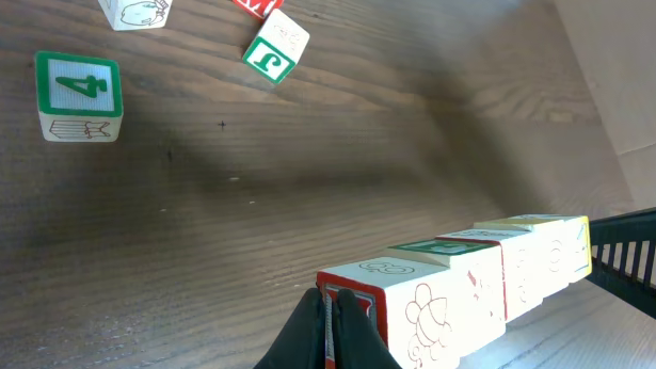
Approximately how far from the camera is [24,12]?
0.171m

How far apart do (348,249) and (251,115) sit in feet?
0.374

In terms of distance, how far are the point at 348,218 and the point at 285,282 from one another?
2.70 inches

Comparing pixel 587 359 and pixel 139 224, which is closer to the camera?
pixel 139 224

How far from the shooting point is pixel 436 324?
0.326 feet

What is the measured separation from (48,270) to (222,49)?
159 mm

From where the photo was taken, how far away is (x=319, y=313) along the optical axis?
0.264 ft

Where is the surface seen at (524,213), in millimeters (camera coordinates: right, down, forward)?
(237, 35, 413)

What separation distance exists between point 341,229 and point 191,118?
0.123m

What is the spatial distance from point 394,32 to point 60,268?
33.5 cm

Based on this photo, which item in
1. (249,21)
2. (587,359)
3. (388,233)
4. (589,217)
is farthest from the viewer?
(589,217)

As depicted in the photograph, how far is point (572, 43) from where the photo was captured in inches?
30.12

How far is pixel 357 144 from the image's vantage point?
0.281 m

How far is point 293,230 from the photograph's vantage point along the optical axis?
22.6 cm

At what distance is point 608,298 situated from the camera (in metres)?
0.493

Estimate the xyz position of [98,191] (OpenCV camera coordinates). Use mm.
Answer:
(-112, 3, 169)

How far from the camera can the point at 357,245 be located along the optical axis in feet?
0.832

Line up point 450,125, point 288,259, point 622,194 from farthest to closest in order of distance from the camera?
point 622,194 > point 450,125 > point 288,259

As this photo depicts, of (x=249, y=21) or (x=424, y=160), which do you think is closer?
(x=249, y=21)

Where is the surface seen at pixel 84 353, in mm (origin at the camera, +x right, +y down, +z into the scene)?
(-106, 74, 150)

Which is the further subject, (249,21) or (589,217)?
(589,217)

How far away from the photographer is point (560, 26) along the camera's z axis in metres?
0.741

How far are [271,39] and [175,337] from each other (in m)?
0.178
